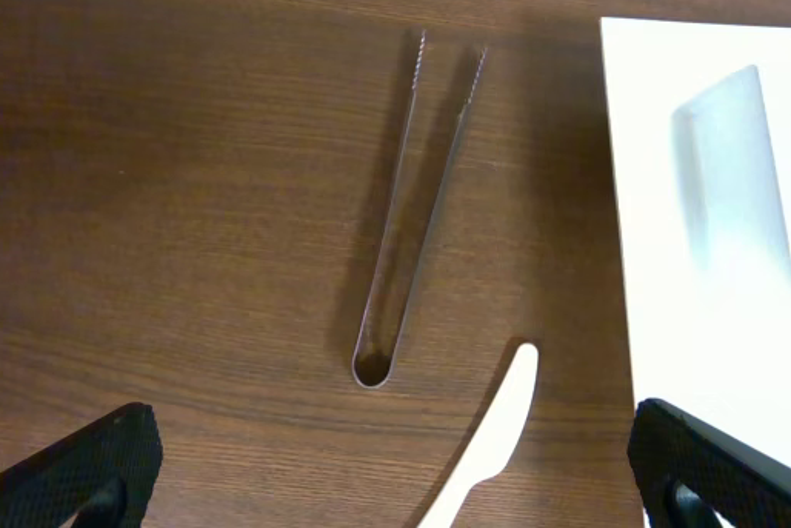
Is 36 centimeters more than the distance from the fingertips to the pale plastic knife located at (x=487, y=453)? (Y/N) Y
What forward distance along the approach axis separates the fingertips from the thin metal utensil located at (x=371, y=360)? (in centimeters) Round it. 16 centimeters
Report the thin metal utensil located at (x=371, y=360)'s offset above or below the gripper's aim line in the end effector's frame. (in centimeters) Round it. 11 centimeters down
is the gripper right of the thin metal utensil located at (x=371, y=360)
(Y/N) Y
